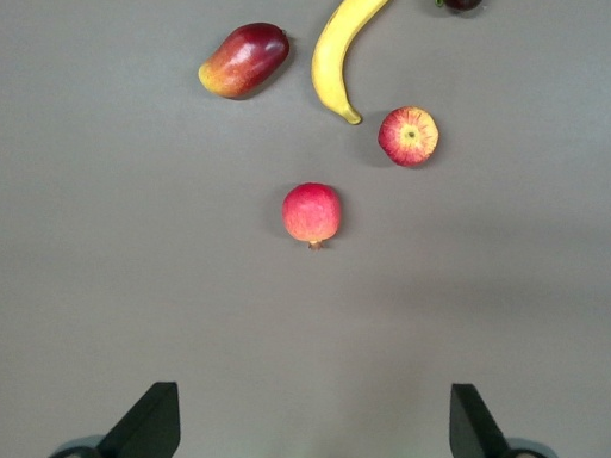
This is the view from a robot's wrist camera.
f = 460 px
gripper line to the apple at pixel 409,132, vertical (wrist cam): 14.8 centimeters up.
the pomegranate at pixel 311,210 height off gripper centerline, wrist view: 5.4 centimeters up.
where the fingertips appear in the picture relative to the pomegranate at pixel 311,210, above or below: Below.
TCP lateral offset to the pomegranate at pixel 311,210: 3.0 centimeters left.
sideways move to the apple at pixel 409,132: 8.9 centimeters right.
